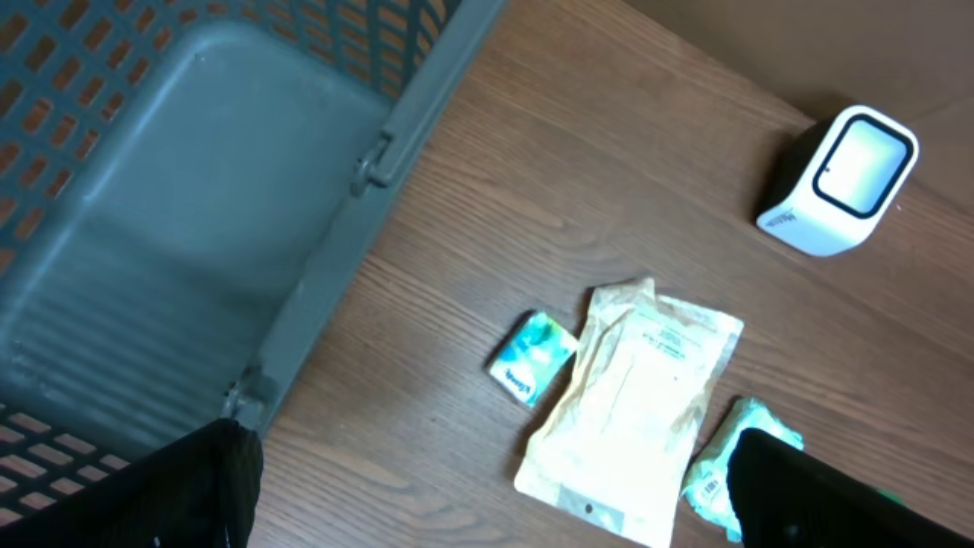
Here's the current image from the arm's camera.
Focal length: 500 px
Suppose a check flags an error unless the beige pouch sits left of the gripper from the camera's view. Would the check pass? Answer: no
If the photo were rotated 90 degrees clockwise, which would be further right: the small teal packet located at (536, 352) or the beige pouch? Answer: the small teal packet
